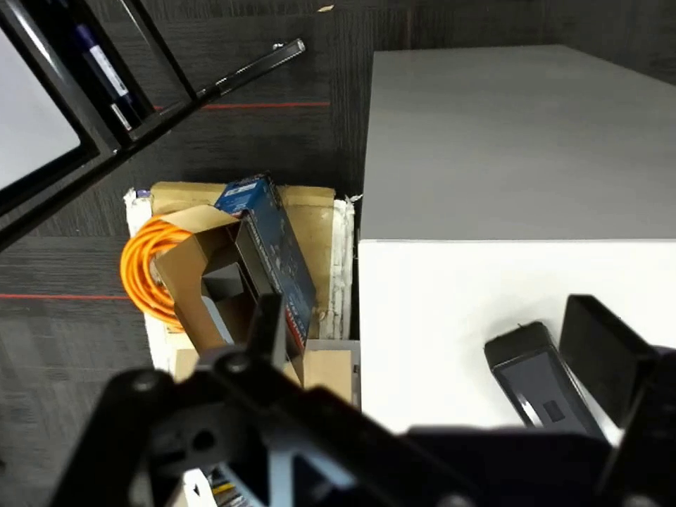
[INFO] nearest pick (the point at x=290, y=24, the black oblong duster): The black oblong duster.
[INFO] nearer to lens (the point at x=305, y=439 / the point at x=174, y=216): The point at x=305, y=439.
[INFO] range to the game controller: Not in frame.
